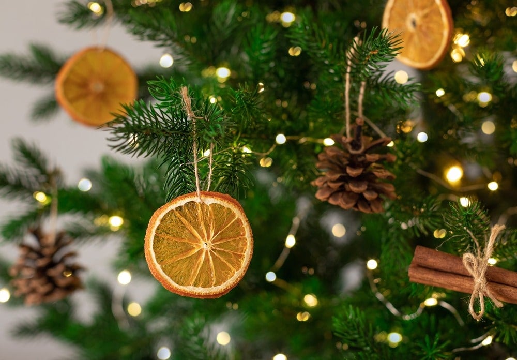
would the dried orange slice located at (199,244) be more than 100 millimetres across
no
How much is the width of the pine cone located at (355,174), in mm? No need to be exact. Don't use digits.
fifty-nine millimetres
What is the real-world size of the twine bow at its longest, in mm? No need to be exact. Don't use digits.
fifty-nine millimetres
What's the span of the hanging string located at (195,145) along its longest direction, in mm? No need to be exact. Don't use digits.
sixty-eight millimetres
